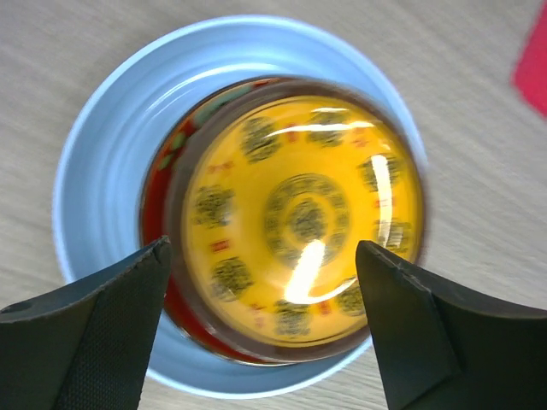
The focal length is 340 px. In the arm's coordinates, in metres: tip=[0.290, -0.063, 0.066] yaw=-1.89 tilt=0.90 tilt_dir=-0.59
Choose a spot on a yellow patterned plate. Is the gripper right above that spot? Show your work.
Yellow patterned plate: pixel (299, 218)
Where the gripper would land: (256, 243)
Offset right in the picture ~ 0.023 m
Offset up in the picture ~ 0.012 m
Picture right, in the arm's axes = (cos(yaw), sin(yaw)) = (cos(-1.89), sin(-1.89)) = (-0.314, -0.949)
Picture up, in the arm's axes = (-sin(yaw), cos(yaw)) = (0.949, -0.314)
Move = offset right * picture right + offset up * picture up = 0.023 * (-0.314, -0.949) + 0.012 * (0.949, -0.314) = (0.004, -0.026) m
New position = tip + move = (0.290, -0.063) + (0.004, -0.026) = (0.294, -0.089) m
Distance to move = sqrt(0.004**2 + (-0.026)**2) = 0.026 m
Lined up (within 0.02 m)? 0.026 >= 0.02, so no
